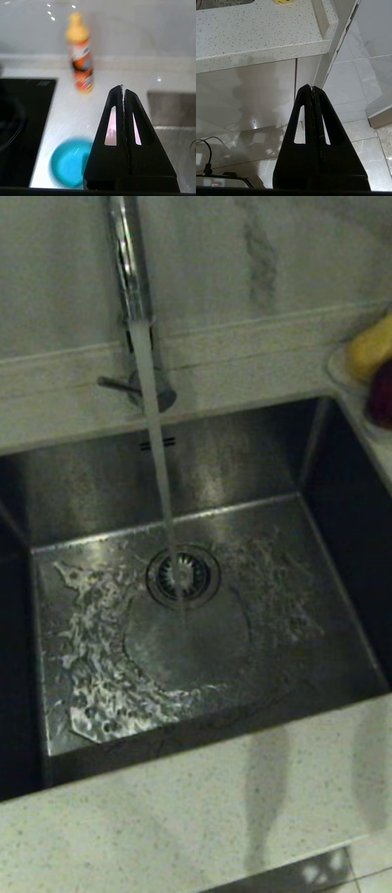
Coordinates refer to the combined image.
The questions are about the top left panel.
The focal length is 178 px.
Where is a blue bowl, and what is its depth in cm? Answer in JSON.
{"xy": [70, 162], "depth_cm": 41.6}
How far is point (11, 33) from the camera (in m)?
0.56
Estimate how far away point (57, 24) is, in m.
0.53
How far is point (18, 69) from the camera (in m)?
0.63
